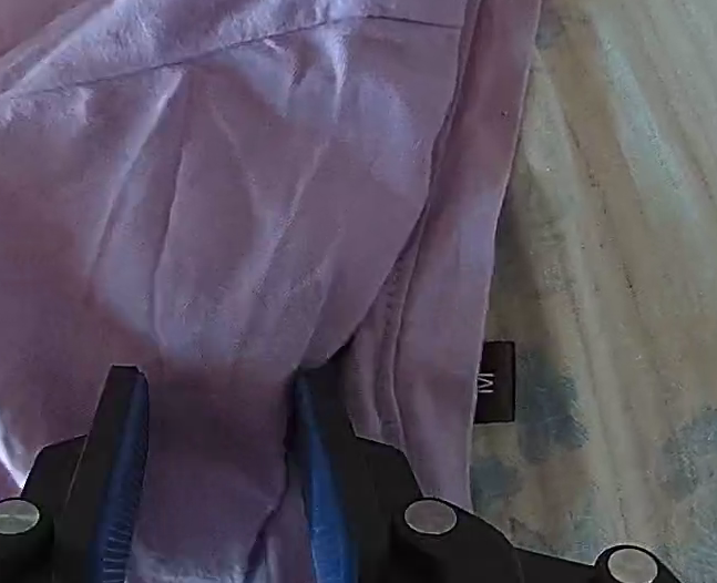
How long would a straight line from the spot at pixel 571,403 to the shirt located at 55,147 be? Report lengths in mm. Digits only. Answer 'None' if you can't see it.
118

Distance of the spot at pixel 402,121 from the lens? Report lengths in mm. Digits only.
125

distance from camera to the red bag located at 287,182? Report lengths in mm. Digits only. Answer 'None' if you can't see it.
None

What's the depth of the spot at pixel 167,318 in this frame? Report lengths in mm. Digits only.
122

